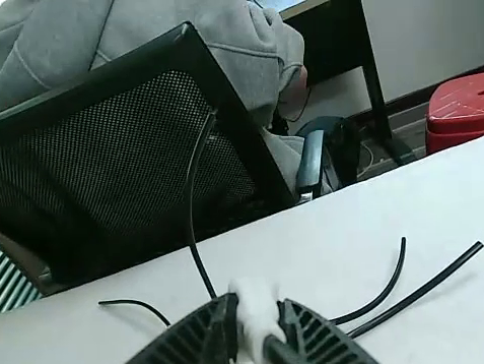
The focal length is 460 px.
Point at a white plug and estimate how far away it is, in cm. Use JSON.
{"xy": [251, 293], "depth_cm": 13.7}
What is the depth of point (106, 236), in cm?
67.0
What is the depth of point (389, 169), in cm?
148.8
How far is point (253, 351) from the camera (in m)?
0.119
